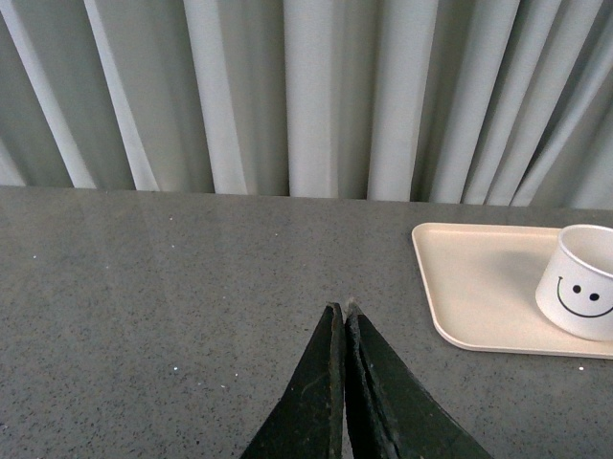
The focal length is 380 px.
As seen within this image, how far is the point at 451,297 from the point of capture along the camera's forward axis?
0.44 metres

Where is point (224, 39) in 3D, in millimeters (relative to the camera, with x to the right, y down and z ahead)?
(-108, -259, 503)

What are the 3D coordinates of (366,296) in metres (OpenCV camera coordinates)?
(0.070, 0.072, 0.442)

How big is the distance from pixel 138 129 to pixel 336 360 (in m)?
0.60

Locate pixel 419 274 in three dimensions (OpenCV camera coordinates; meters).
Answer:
(0.140, 0.050, 0.476)

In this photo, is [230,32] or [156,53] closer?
[230,32]

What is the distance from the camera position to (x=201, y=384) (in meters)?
0.34

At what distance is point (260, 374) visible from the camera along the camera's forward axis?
0.35 meters

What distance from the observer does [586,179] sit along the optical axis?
602mm

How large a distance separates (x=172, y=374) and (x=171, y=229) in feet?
0.88

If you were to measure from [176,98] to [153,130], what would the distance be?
62 millimetres

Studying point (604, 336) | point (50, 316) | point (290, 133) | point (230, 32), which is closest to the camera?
point (604, 336)

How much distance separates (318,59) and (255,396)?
16.55 inches

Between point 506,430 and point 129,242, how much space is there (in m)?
0.50

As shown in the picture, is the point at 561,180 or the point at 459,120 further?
the point at 561,180

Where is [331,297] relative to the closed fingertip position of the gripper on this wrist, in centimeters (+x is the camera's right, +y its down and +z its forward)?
(2.1, 5.1, 33.8)

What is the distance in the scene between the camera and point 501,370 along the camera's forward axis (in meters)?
0.35

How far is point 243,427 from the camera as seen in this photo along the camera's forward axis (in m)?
0.31

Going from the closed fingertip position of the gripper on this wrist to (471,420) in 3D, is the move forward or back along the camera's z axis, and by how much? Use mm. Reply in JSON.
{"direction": "forward", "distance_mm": 212}

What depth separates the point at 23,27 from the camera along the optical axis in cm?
50.9

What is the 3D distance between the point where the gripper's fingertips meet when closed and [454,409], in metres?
0.28

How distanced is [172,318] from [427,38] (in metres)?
0.46

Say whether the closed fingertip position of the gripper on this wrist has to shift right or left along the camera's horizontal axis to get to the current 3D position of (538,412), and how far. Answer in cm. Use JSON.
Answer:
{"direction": "right", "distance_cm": 18.8}

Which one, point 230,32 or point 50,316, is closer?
point 50,316

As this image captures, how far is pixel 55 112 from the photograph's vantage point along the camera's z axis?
0.59 m

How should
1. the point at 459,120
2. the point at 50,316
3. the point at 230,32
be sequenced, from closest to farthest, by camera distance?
the point at 50,316, the point at 230,32, the point at 459,120

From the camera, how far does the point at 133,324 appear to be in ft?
1.32
